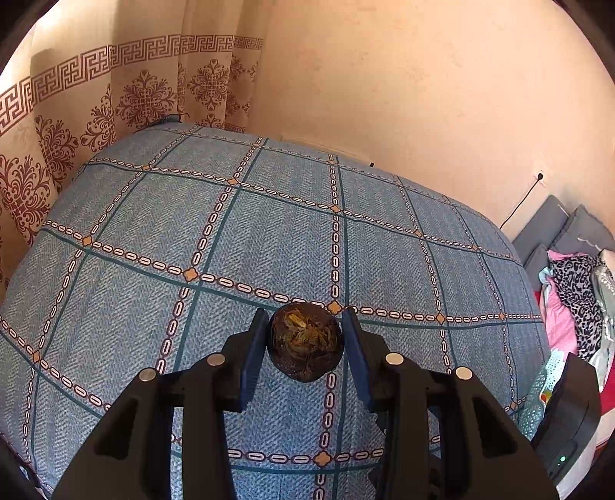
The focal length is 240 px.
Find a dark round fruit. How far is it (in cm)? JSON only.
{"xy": [304, 340], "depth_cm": 10.2}
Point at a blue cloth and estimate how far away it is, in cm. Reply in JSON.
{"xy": [107, 295], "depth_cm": 14.4}
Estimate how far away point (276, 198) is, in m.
0.266
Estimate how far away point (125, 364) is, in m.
0.122
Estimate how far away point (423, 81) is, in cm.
66.5
